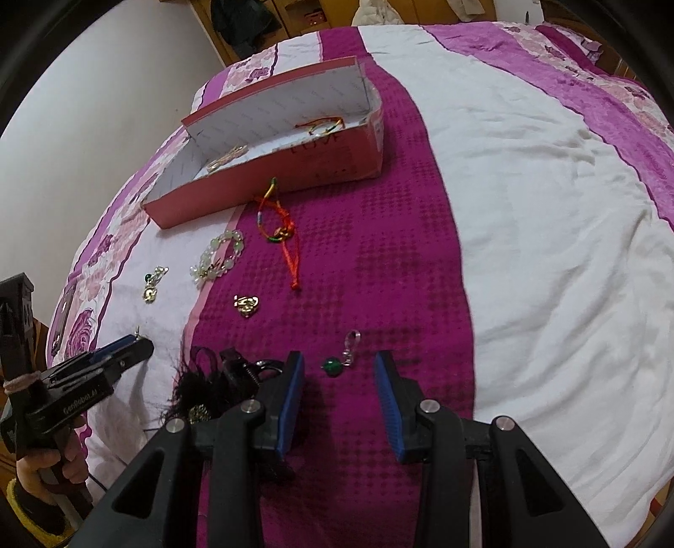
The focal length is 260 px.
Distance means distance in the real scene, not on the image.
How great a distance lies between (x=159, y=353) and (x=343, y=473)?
16.3 cm

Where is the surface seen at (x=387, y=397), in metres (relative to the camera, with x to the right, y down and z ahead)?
(0.019, 0.039, 0.090)

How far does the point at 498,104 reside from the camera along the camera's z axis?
21.8 cm

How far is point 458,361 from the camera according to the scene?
108 mm

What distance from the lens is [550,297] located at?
10.4cm

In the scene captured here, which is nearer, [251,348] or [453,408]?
[453,408]

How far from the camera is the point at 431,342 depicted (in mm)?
117

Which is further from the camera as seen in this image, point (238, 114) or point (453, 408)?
point (238, 114)

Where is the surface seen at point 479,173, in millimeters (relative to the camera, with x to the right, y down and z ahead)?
(110, -93, 163)

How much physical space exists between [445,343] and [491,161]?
6.38 inches

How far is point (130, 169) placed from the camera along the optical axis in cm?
124.7

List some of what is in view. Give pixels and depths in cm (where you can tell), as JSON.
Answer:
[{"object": "green bead pendant", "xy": [332, 364], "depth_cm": 12.5}, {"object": "gold charm", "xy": [247, 304], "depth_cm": 16.1}, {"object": "black feather hair clip", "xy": [202, 379]}, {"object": "red cord bracelet", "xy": [278, 227]}, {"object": "pale bead bracelet", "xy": [219, 261]}]

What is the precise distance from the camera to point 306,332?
0.459 feet

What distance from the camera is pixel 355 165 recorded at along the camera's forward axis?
18.9 cm

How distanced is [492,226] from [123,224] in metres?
0.556

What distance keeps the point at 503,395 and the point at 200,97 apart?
143.7 cm

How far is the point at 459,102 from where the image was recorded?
0.233m

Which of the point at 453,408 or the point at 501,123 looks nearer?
the point at 453,408
